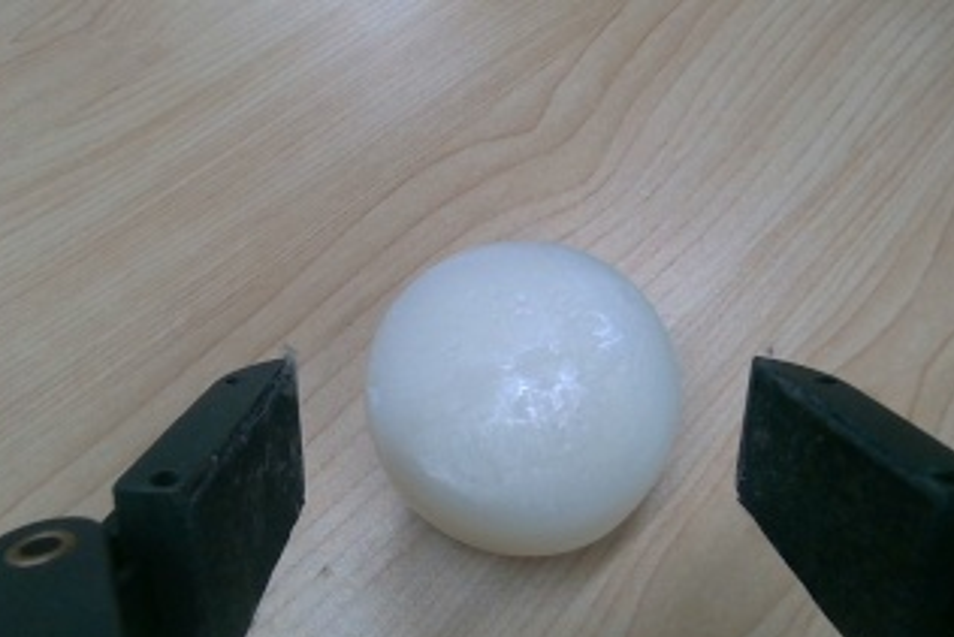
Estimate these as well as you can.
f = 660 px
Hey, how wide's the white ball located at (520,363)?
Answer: approx. 6.1 cm
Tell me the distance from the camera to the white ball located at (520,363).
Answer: approx. 13.0 cm
